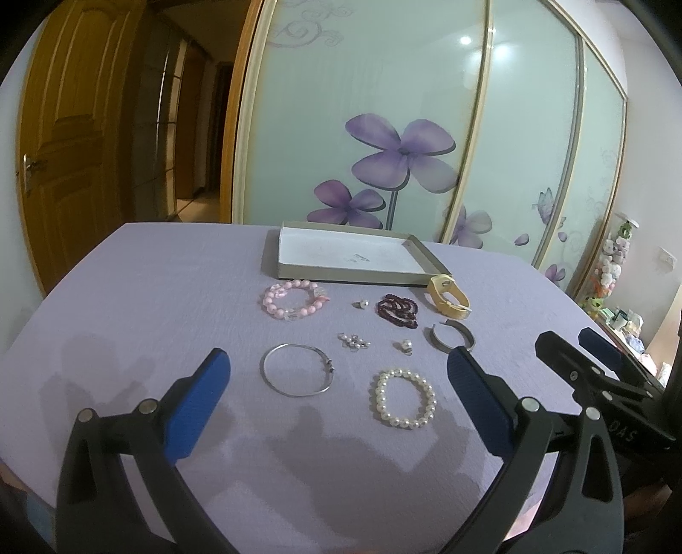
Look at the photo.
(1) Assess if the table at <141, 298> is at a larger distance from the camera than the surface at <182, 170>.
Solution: no
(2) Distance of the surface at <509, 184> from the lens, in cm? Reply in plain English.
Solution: The surface at <509, 184> has a depth from the camera of 98.7cm.
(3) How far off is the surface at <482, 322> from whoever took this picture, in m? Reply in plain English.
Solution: The surface at <482, 322> lies at roughly 0.368m from the camera.
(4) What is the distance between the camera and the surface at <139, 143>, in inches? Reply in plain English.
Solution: Along the camera's viewing axis, the surface at <139, 143> is 52.8in out.
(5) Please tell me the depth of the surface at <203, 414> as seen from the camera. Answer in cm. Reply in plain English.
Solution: The estimated depth of the surface at <203, 414> from the camera is 7.6cm.
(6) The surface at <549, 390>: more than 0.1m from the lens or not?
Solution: yes
